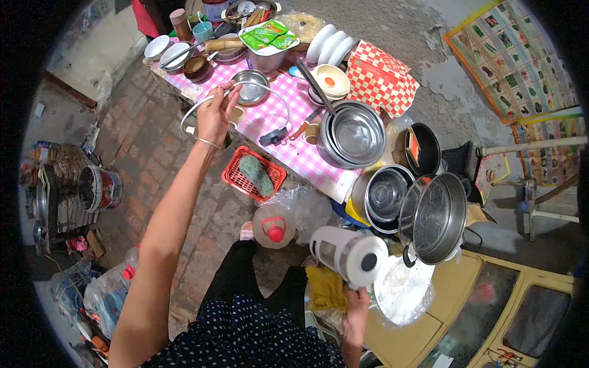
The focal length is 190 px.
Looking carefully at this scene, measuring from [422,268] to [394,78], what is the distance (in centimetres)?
84.6

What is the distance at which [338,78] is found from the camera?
0.58 meters

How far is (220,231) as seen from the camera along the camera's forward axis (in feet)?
3.76

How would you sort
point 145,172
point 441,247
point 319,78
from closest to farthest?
point 319,78, point 441,247, point 145,172

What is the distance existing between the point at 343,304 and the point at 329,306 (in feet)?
0.10

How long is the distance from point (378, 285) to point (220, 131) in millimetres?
719

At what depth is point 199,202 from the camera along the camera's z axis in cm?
112.5

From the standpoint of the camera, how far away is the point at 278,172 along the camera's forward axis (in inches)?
43.87

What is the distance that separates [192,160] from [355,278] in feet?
1.19

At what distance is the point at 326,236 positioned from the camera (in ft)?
1.38

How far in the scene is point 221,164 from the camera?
1.14 meters

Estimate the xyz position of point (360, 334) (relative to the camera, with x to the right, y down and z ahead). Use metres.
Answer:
(0.115, 0.305, 0.309)

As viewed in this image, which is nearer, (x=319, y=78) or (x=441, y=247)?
(x=319, y=78)

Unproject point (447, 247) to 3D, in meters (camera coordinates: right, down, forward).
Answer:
(0.637, 0.250, 0.651)

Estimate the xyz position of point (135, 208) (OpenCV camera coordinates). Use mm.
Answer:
(-1253, 118, 940)

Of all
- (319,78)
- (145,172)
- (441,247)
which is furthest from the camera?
(145,172)

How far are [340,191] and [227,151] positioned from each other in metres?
0.81

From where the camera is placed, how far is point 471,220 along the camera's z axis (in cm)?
67.0

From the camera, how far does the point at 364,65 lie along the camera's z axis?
517mm

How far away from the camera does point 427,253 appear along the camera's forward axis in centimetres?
64.0

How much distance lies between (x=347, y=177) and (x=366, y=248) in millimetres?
434
